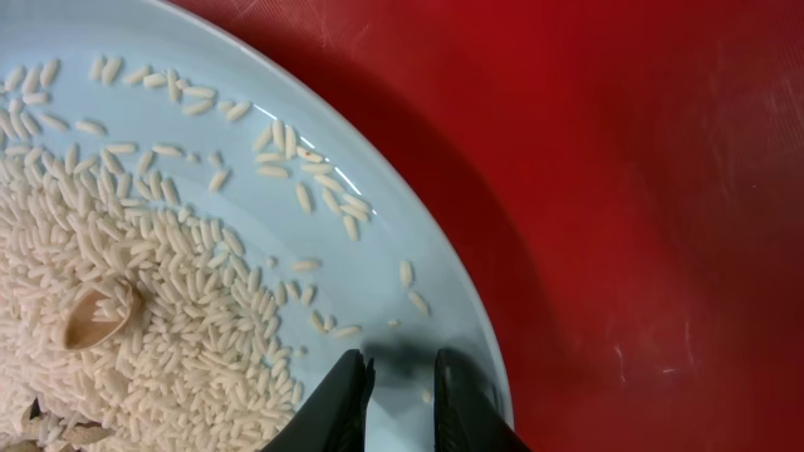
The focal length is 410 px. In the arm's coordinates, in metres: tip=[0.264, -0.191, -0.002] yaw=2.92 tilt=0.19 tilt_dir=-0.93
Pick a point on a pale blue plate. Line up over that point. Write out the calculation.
Pale blue plate: at (73, 30)
Spot straight below the gripper: (399, 370)
Gap right in the picture ~ -0.067 m
Gap up in the picture ~ 0.072 m
Picture right, in the arm's axes = (cos(yaw), sin(yaw)) = (cos(2.92), sin(2.92)) = (-0.976, 0.220)
Picture up, in the arm's axes = (-sin(yaw), cos(yaw)) = (-0.220, -0.976)
Move = gap right * picture right + gap up * picture up = -0.067 * (-0.976, 0.220) + 0.072 * (-0.220, -0.976) = (0.050, -0.085) m
Goal = tip + move = (0.264, -0.191) + (0.050, -0.085) = (0.314, -0.276) m
Length of the move = sqrt(0.050**2 + (-0.085)**2) = 0.099 m
Lined up before moving (within 0.02 m)? 0.099 >= 0.02, so no
